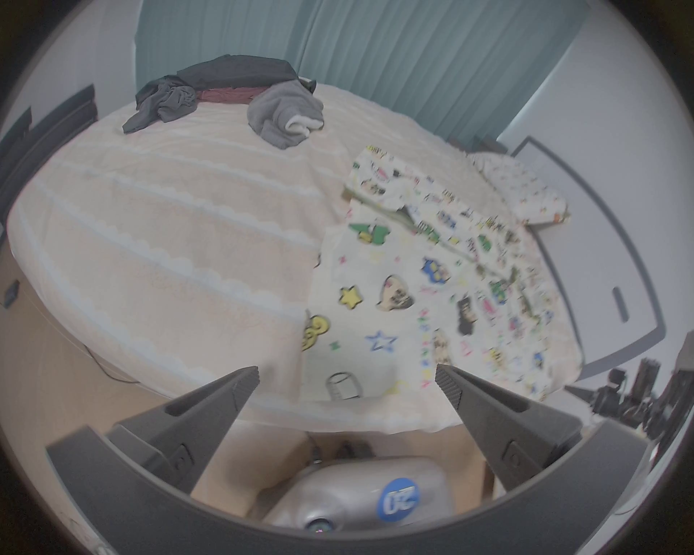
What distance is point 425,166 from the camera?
46.9 centimetres

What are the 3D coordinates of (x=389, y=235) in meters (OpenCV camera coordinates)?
(0.057, -0.055, 0.240)

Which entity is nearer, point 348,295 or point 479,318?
point 348,295

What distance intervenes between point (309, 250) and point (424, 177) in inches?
14.42

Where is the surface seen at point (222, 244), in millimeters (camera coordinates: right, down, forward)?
(-118, -31, 158)

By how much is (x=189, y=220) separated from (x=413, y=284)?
0.850ft

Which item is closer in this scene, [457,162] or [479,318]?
[479,318]

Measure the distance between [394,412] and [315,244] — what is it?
0.185 m

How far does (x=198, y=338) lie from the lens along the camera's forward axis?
0.384 feet

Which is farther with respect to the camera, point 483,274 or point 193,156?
point 483,274

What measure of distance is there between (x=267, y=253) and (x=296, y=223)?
0.052 metres

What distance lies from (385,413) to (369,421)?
0.055 ft

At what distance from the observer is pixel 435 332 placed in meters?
0.196

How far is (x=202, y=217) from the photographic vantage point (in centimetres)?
16.2

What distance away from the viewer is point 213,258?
14.9 centimetres

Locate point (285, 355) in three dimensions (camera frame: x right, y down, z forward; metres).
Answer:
(-0.048, 0.062, 0.136)

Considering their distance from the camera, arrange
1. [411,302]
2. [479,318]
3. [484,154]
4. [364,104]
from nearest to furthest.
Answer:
[411,302], [479,318], [364,104], [484,154]

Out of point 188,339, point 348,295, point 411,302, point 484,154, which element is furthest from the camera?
point 484,154

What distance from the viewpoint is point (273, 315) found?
14.7 cm

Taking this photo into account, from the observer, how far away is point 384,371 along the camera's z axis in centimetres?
15.8

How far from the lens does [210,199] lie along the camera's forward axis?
0.579 ft

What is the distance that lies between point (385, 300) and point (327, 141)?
1.094 feet

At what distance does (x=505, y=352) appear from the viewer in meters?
0.228
